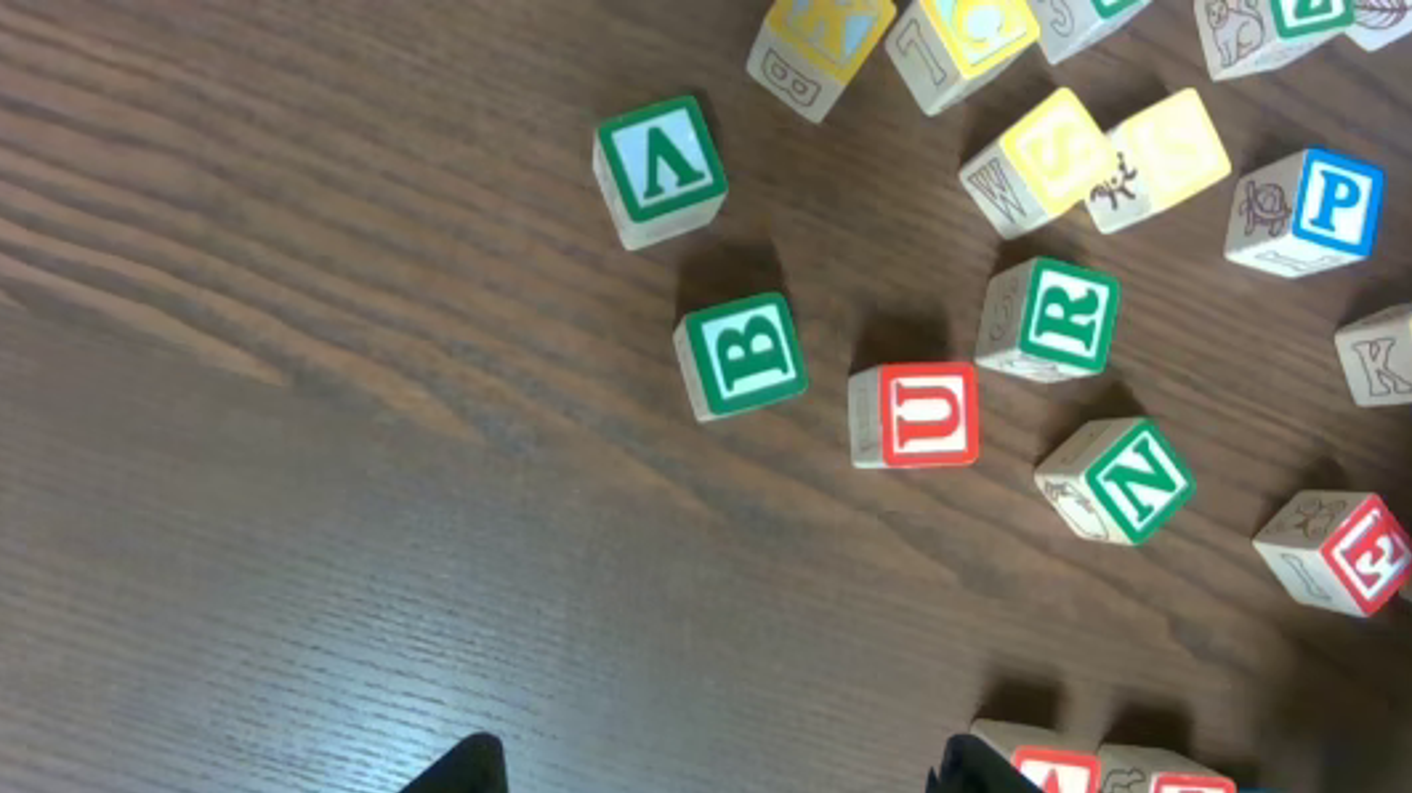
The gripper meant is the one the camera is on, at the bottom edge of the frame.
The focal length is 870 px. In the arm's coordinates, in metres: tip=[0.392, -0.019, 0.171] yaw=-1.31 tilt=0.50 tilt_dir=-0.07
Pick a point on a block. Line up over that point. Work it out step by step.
Block: pixel (1118, 488)
Where the gripper would land: (609, 596)
Error right in the image ≈ 0.152 m
Error up in the image ≈ 0.036 m
Image right, in the arm's axes = (cos(yaw), sin(yaw)) = (cos(-1.31), sin(-1.31)) = (0.258, -0.966)
Image up, in the arm's axes = (-sin(yaw), cos(yaw)) = (0.966, 0.258)
Move = error right · image right + error up · image up = 0.152 · (0.258, -0.966) + 0.036 · (0.966, 0.258) = (0.074, -0.138) m
New position = tip + move = (0.392, -0.019) + (0.074, -0.138) = (0.466, -0.157) m
Distance to move = √(0.074² + (-0.138)²) = 0.157 m
Lined up before moving (within 0.02 m)? 0.157 ≥ 0.02, so no
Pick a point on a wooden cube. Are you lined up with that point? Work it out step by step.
Wooden cube: pixel (1330, 544)
Where the gripper would land: (609, 596)
Error right in the image ≈ 0.229 m
Error up in the image ≈ 0.019 m
Image right, in the arm's axes = (cos(yaw), sin(yaw)) = (cos(-1.31), sin(-1.31)) = (0.258, -0.966)
Image up, in the arm's axes = (-sin(yaw), cos(yaw)) = (0.966, 0.258)
Move = error right · image right + error up · image up = 0.229 · (0.258, -0.966) + 0.019 · (0.966, 0.258) = (0.077, -0.216) m
New position = tip + move = (0.392, -0.019) + (0.077, -0.216) = (0.469, -0.235) m
Distance to move = √(0.077² + (-0.216)²) = 0.229 m
Lined up (within 0.02 m)? 0.229 ≥ 0.02, so no
